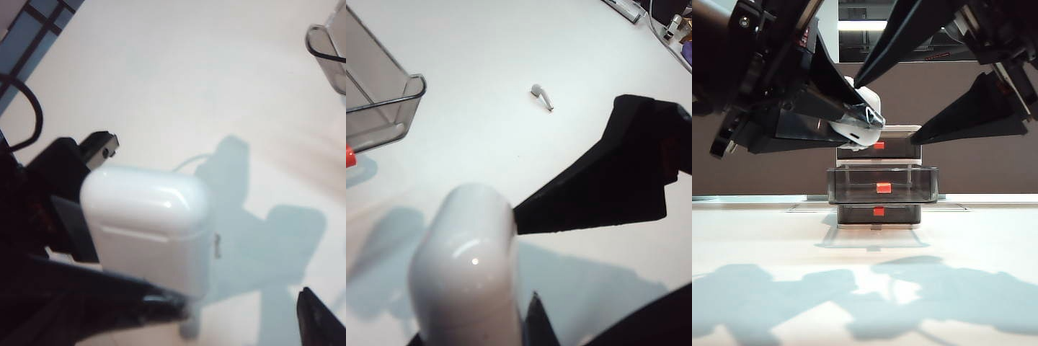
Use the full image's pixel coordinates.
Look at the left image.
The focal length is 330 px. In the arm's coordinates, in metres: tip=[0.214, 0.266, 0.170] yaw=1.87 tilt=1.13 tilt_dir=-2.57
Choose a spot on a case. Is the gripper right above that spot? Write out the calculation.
Case: pixel (150, 213)
Where the gripper would land: (322, 333)
Offset right in the image ~ -0.005 m
Offset up in the image ~ 0.021 m
Image right, in the arm's axes = (cos(yaw), sin(yaw)) = (cos(1.87), sin(1.87)) = (-0.295, 0.956)
Image up, in the arm's axes = (-sin(yaw), cos(yaw)) = (-0.956, -0.295)
Move = offset right * image right + offset up * image up = -0.005 * (-0.295, 0.956) + 0.021 * (-0.956, -0.295) = (-0.019, -0.011) m
Goal = tip + move = (0.214, 0.266) + (-0.019, -0.011) = (0.195, 0.255) m
Distance to move = sqrt((-0.019)**2 + (-0.011)**2) = 0.022 m
Lined up (within 0.02 m)? 0.022 >= 0.02, so no
